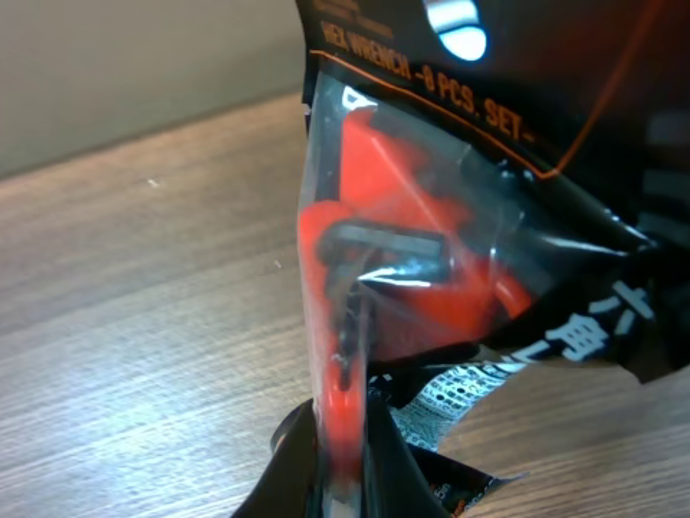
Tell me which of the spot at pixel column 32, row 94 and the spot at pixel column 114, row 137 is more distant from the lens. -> spot at pixel column 114, row 137
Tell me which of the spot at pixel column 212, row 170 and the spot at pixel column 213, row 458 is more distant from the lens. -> spot at pixel column 212, row 170
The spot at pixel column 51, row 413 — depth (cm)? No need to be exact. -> 26
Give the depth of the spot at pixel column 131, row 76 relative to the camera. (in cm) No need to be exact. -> 27
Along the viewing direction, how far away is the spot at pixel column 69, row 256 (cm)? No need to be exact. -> 29
